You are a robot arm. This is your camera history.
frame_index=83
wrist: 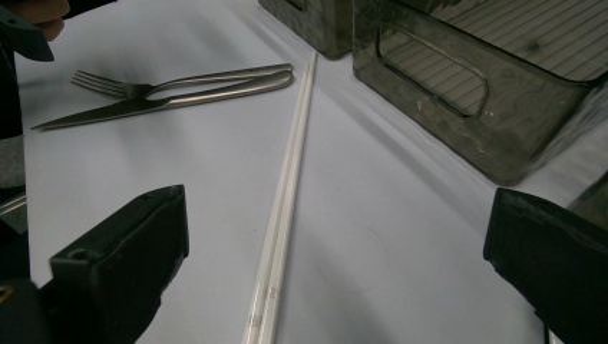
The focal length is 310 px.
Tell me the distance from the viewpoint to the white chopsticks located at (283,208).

19.6 centimeters

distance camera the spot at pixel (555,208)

7.1 centimeters

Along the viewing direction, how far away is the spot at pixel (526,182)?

18.3 centimeters

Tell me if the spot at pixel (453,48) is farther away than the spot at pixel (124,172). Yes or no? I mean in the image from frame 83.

no

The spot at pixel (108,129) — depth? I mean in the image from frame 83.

26.7 centimeters

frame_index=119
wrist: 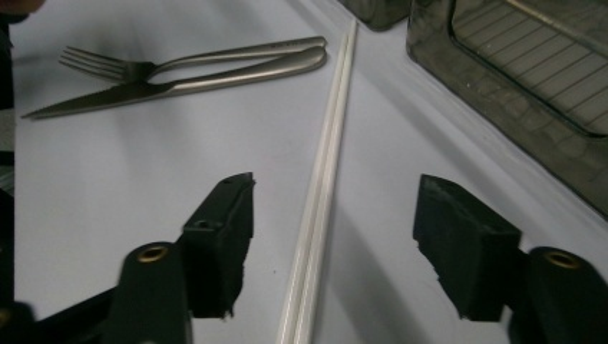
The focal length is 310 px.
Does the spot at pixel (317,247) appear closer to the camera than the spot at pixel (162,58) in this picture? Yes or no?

yes

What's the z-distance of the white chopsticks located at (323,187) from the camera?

16.4 centimeters

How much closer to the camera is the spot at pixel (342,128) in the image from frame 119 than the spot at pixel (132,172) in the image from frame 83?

5.3 centimeters

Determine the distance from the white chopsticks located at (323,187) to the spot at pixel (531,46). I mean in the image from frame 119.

14.7 centimeters

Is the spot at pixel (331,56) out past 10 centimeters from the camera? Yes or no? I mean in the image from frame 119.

yes

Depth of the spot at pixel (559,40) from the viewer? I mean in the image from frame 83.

25.0 centimeters

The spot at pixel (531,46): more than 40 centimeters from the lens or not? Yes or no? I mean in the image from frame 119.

no

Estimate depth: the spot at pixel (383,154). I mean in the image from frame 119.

16.7 centimeters

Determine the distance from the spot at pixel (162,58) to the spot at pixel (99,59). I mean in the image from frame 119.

4.6 centimeters

